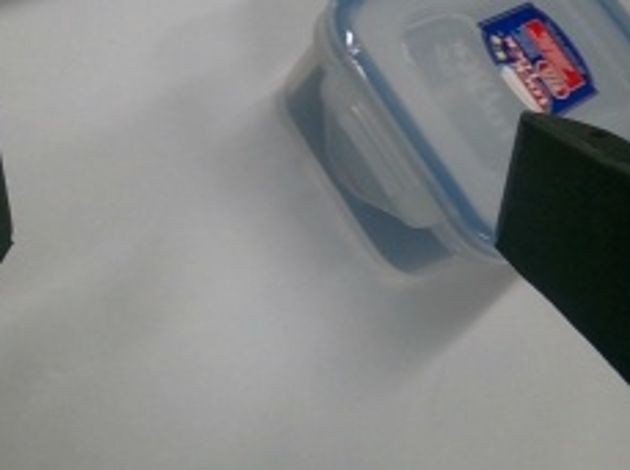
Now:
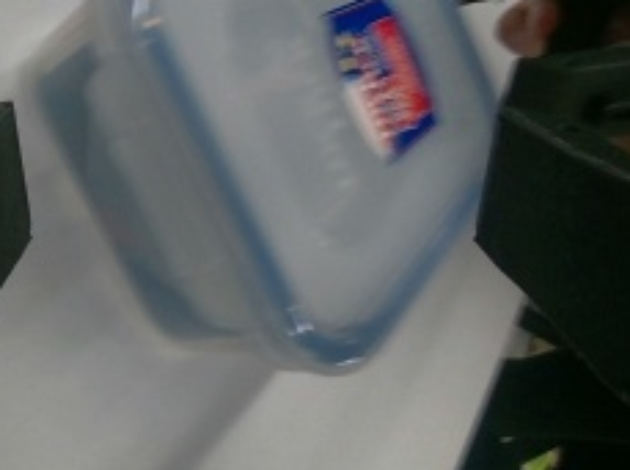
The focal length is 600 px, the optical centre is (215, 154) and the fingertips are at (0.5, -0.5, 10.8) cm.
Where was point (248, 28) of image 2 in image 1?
[422, 40]
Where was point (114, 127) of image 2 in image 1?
[337, 108]
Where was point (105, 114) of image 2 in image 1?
[332, 104]
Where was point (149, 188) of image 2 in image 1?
[365, 146]
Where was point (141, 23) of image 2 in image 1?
[349, 49]
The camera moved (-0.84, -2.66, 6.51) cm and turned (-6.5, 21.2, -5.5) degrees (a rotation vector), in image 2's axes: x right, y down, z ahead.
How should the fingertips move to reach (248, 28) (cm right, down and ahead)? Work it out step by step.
Same point in image 1: (422, 40)
Lens distortion: small
Corrected for the turn = (422, 40) rotated by (6.5, -21.2, 5.5) degrees = (207, -15)
Shift in y = -15 − 28 = -43 px
Pixels from centre = -15 − 154 = -169 px
Depth = (focal length × move down − pixels from centre × move ahead) / shift = (600 × (-2.66) − (-169) × 6.51) / (-43) = (-1596 − (-1100.19)) / (-43) = -495.81 / (-43) = 11.5 cm
Right of the camera = (x − centre x) × depth / focal length = (248 − 215) × 11.5 / 600 = 0.6 cm
Down from the camera = (y − centre y) × depth / focal length = (28 − 154) × 11.5 / 600 = -2.4 cm
Offset = (right, down, depth) − fingertips = (0.6, -2.4, 11.5) − (0.5, -0.5, 10.8) = (0.1, -1.9, 0.7) cm
Between the fingers? maybe
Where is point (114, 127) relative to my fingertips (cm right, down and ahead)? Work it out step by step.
Same point in image 1: (337, 108)
Lens distortion: small
Corrected for the turn = (337, 108) rotated by (6.5, -21.2, 5.5) degrees = (120, 40)
Shift in y = 40 − 127 = -87 px
Pixels from centre = 40 − 154 = -114 px
Depth = (focal length × move down − pixels from centre × move ahead) / shift = (600 × (-2.66) − (-114) × 6.51) / (-87) = (-1596 − (-742.14)) / (-87) = -853.86 / (-87) = 9.8 cm
Right of the camera = (x − centre x) × depth / focal length = (114 − 215) × 9.8 / 600 = -1.6 cm
Down from the camera = (y − centre y) × depth / focal length = (127 − 154) × 9.8 / 600 = -0.4 cm
Offset = (right, down, depth) − fingertips = (-1.6, -0.4, 9.8) − (0.5, -0.5, 10.8) = (-2.1, 0.1, -1.0) cm
Between the fingers? maybe
